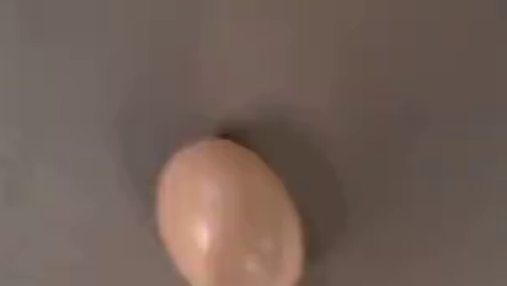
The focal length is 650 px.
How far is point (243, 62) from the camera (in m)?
0.217
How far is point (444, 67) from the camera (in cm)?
21.5
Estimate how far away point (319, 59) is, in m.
0.216
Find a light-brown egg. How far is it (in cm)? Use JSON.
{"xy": [228, 221], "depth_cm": 19.7}
